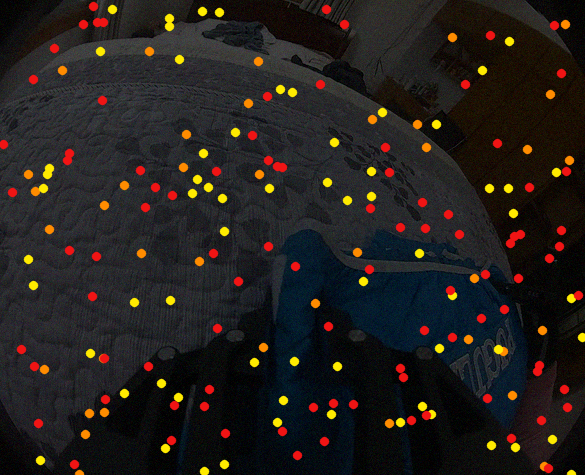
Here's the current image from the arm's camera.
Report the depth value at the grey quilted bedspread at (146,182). Around 14 cm.
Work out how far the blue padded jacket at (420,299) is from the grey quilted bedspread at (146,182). Around 24 cm.
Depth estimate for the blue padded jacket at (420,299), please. Around 16 cm.
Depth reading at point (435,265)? Around 19 cm.
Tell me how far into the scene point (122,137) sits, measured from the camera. Around 15 cm.
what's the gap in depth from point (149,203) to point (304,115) Around 15 cm.
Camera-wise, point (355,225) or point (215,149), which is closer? Point (215,149).
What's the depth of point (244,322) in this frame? Around 9 cm.
